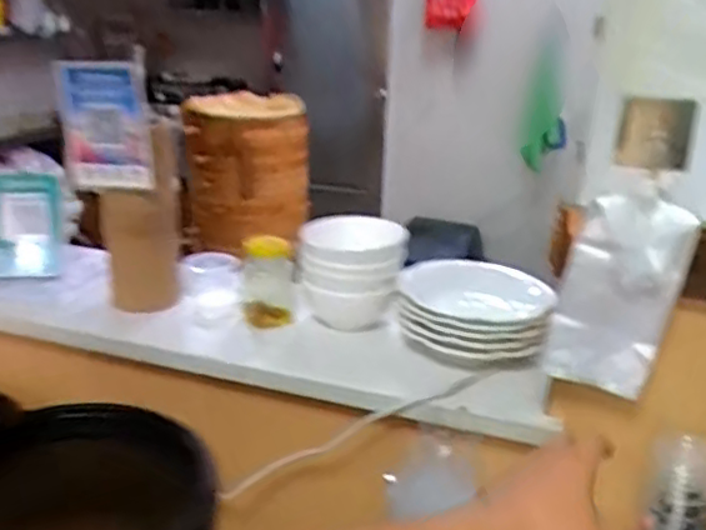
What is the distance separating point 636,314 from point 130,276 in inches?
27.98

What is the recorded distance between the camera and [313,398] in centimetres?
87.4

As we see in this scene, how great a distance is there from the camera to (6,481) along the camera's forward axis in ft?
1.962

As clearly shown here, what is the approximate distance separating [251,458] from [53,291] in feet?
1.231

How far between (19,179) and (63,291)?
186 mm

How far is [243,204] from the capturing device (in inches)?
101.74

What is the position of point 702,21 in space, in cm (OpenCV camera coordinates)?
(31.3, -21.7, 64.7)

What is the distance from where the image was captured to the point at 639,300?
687 mm

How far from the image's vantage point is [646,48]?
0.666 m

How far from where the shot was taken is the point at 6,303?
98.7cm

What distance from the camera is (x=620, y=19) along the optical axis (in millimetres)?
694

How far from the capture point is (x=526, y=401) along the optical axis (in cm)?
84.1

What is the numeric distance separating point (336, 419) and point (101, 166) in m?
0.430

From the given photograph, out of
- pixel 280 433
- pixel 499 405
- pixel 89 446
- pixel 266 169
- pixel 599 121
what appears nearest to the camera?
pixel 89 446

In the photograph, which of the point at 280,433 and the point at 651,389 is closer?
the point at 651,389

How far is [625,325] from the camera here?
2.290 ft

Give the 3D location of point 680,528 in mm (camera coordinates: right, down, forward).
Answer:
(309, 248, 683)

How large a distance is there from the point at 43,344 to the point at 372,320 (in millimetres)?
437

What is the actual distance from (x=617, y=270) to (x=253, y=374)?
43.8cm

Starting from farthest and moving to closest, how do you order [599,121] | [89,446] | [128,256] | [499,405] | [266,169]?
[266,169], [128,256], [499,405], [599,121], [89,446]

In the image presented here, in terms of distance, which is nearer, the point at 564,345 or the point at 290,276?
the point at 564,345

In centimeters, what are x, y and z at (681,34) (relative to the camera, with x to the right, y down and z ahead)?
(29.6, -20.8, 65.3)

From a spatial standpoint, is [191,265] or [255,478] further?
[191,265]
